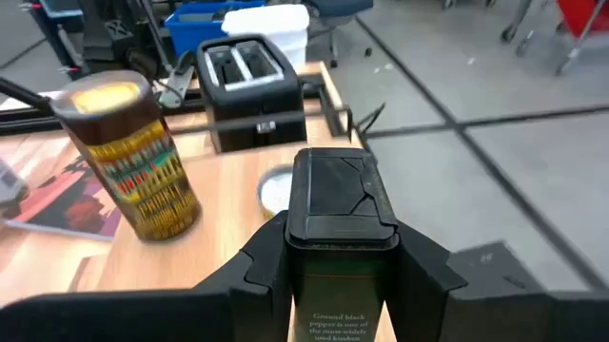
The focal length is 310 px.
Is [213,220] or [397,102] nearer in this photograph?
[213,220]

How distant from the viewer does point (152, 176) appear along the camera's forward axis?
18.5 cm

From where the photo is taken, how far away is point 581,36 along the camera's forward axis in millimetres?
2096

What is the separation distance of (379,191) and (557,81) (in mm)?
2817

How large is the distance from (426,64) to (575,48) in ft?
3.208

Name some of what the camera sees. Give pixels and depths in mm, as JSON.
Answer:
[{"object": "white-topped jar", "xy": [274, 191], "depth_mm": 235}, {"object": "green spice tin", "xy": [333, 203], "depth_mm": 89}]

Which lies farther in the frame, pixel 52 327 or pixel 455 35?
pixel 455 35

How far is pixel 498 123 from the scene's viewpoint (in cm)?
184.3

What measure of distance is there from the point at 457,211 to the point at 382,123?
759mm

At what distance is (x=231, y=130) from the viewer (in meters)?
0.365

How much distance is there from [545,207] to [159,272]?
5.350 ft

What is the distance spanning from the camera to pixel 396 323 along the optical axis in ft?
0.265

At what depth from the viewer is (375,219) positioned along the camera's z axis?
0.083 metres

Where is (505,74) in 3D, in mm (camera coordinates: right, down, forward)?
(1499, -745, 2291)

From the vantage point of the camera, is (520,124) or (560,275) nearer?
(560,275)

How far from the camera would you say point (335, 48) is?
2.564m

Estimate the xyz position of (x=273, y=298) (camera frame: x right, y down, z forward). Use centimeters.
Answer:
(-0.6, 2.4, 5.9)

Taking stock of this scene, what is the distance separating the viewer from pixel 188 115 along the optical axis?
0.629 metres
